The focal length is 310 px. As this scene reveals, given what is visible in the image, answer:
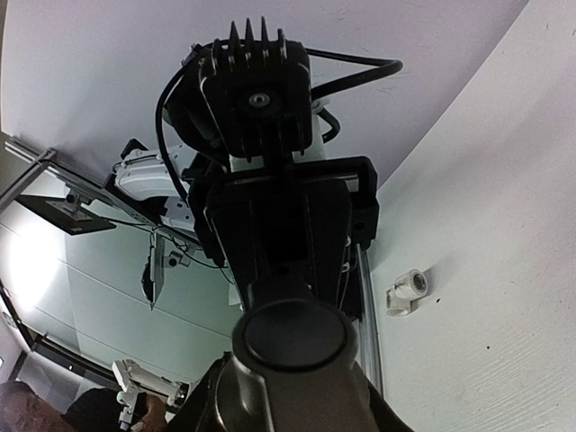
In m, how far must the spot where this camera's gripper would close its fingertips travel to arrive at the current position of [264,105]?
0.093

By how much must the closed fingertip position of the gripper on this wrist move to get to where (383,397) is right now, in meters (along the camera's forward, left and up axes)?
(0.248, -0.131, -0.184)

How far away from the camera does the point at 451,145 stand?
44.4cm

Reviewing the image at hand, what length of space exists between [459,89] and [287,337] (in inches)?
22.93

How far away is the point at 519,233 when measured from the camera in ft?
0.878

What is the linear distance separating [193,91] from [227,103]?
0.100m

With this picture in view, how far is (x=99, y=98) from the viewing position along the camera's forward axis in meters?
0.565

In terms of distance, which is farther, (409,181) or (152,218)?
(409,181)

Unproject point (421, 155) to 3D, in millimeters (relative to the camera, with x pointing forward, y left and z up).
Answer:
(514, -253, 111)

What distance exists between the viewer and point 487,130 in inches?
14.57

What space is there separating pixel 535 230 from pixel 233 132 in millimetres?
316

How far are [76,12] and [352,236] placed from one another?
67.8 centimetres

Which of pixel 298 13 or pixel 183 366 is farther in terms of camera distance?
pixel 183 366

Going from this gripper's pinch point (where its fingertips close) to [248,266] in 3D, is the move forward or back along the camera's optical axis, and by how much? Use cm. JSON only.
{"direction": "forward", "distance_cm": 3.7}

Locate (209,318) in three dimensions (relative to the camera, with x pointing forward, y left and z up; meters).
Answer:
(1.738, 0.428, -0.600)

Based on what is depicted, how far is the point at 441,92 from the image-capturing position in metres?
0.484

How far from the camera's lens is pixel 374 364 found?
38.6 cm

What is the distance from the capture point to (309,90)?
0.102 m

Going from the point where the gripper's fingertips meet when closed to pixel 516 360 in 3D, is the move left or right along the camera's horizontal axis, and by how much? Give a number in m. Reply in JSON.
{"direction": "right", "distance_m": 0.216}

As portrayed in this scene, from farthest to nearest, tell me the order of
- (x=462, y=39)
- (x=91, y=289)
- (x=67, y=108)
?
(x=91, y=289), (x=67, y=108), (x=462, y=39)

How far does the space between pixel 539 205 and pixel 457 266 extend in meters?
0.127

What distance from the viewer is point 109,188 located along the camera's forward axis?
0.392 meters

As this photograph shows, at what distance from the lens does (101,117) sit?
59.5 cm

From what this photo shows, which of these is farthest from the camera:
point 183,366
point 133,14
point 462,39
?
point 183,366

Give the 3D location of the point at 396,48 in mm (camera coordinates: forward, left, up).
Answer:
(454, -197, 289)

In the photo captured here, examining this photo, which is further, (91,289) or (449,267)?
(91,289)

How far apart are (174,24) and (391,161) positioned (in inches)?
19.41
